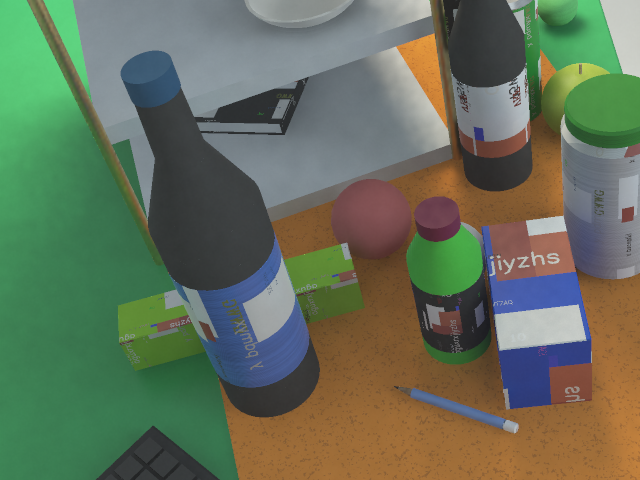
Looking at this photo, is the bottle near (448, 284) or the surface at (532, 130) farther from where the picture was taken? Format: JSON
Answer:
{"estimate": "surface at (532, 130)"}
I'd like the distance from the camera to the ball near (371, 218). I need it in mm. Format: JSON
Answer:
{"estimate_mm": 776}
Distance between the box near (538, 313) and the surface at (309, 90) please
I need it in mm. Format: JSON
Answer:
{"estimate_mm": 401}
